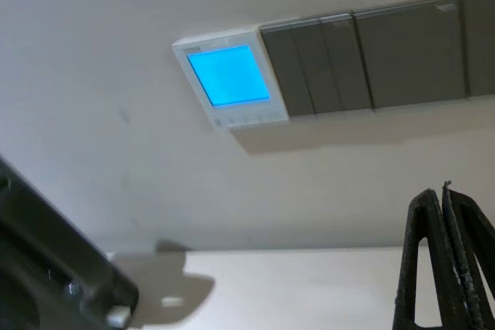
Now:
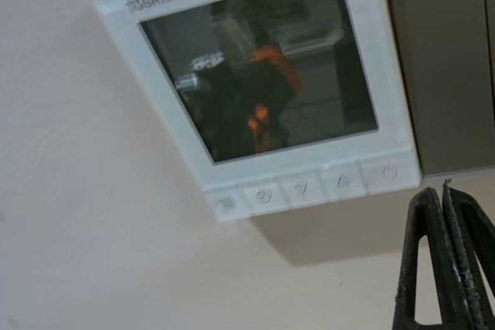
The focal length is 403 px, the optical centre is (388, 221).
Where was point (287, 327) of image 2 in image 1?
[249, 185]
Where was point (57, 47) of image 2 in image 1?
[159, 57]
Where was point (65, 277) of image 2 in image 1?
[153, 150]
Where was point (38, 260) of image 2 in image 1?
[143, 141]
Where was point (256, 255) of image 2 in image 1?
[233, 147]
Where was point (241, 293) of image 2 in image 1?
[228, 165]
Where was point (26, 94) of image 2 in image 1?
[147, 73]
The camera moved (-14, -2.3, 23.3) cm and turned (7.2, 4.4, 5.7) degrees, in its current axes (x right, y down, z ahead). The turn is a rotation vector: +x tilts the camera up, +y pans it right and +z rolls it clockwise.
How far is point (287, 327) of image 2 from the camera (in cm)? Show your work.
In image 1: (249, 185)
Lens distortion: small
Without the rotation = (249, 185) rotated by (-7.2, -4.4, -5.7) degrees = (213, 251)
Disparity in y = 251 - 327 = -76 px
Pixels from centre = 251 - 221 = 30 px
Depth = (focal length * move down - pixels from centre * move ahead) / disparity = (403 * (-2.3) - 30 * 23.3) / (-76) = (-926.9 - 699) / (-76) = -1625.9 / (-76) = 21.4 cm
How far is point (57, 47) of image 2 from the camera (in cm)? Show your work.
In image 1: (159, 57)
Lens distortion: small
Without the rotation = (159, 57) rotated by (-7.2, -4.4, -5.7) degrees = (113, 132)
Disparity in y = 132 - 47 = 85 px
Pixels from centre = 132 - 221 = -89 px
Depth = (focal length * move down - pixels from centre * move ahead) / disparity = (403 * (-2.3) - (-89) * 23.3) / 85 = (-926.9 - (-2073.7)) / 85 = 1146.8 / 85 = 13.5 cm
